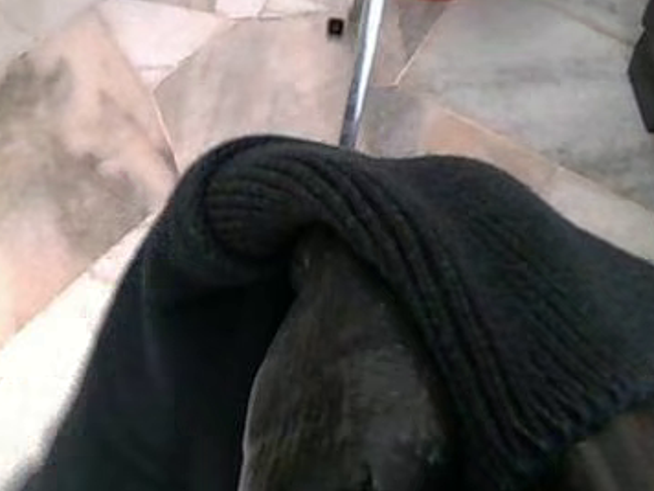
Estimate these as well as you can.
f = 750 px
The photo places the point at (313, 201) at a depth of 3.0 inches.
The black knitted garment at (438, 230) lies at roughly 2.6 inches from the camera.
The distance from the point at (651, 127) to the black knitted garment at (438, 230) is 42.6 inches.
